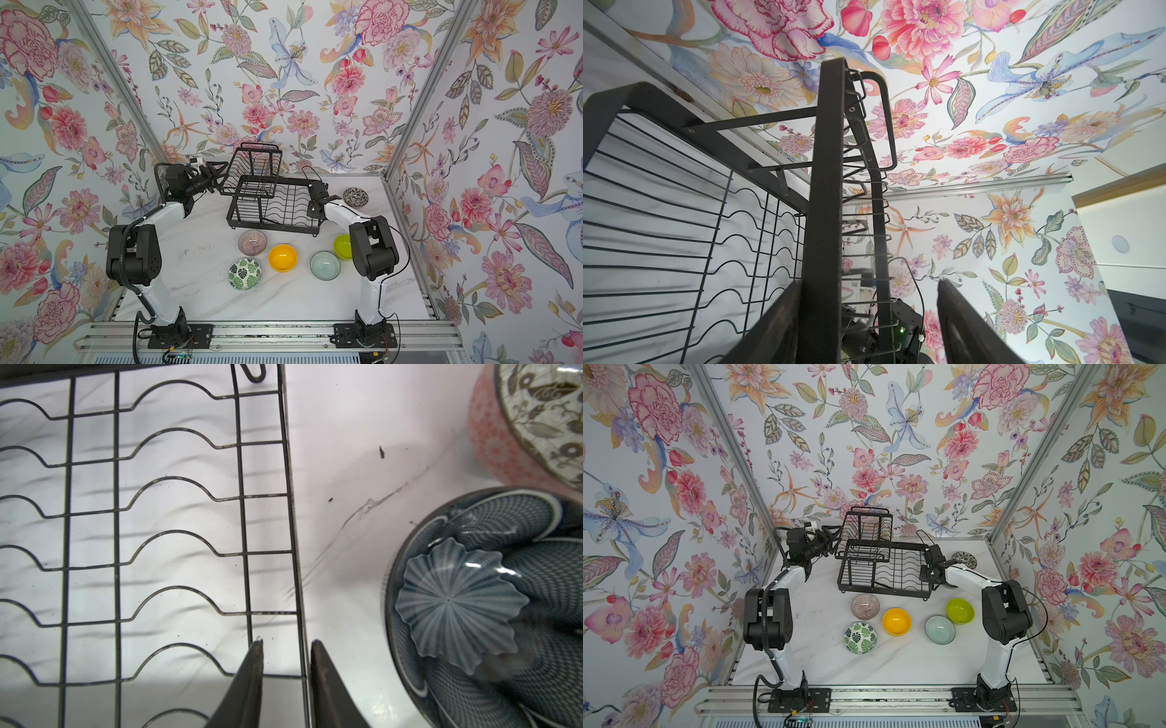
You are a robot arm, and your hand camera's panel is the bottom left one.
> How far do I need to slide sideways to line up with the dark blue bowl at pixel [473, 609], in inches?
right 5 inches
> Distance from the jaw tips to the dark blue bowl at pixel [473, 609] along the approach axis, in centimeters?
3 centimeters
